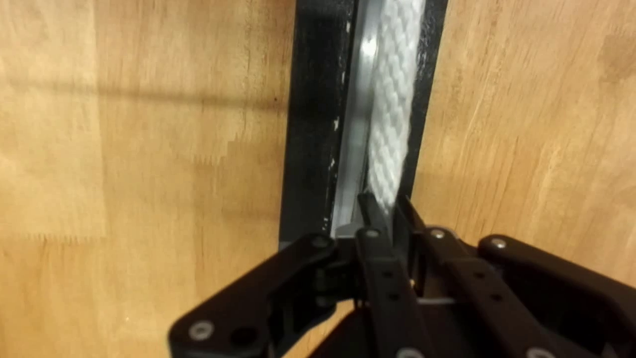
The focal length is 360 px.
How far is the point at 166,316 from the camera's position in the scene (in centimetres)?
26.9

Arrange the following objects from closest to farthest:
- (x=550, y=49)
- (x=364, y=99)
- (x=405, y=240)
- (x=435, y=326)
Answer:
1. (x=435, y=326)
2. (x=405, y=240)
3. (x=364, y=99)
4. (x=550, y=49)

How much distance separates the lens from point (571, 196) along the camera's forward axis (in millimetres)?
264

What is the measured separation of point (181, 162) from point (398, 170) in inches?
5.72

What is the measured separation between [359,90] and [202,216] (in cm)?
14.1

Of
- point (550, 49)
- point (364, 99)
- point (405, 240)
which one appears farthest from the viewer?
point (550, 49)

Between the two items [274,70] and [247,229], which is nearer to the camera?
[274,70]

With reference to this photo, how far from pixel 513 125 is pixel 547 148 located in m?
0.032

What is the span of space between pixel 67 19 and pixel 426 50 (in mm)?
195

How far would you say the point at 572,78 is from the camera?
0.777 feet

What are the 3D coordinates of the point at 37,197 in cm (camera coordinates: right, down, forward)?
(-18.1, 1.0, 23.3)

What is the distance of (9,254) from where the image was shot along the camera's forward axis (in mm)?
244

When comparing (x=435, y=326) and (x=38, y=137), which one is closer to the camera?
(x=435, y=326)

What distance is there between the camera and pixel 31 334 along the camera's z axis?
26.5 centimetres

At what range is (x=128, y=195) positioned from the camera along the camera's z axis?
0.238 meters

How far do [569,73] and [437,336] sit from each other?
0.747 feet

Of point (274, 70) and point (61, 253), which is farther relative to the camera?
point (61, 253)

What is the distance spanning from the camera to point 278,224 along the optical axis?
25.3cm

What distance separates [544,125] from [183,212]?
249mm

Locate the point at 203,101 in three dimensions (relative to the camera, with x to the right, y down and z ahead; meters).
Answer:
(-0.071, -0.049, 0.223)

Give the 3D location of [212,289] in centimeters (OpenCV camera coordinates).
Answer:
(-7.8, 7.9, 26.5)

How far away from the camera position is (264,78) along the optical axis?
0.222 metres

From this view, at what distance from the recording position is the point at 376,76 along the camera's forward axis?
0.151m
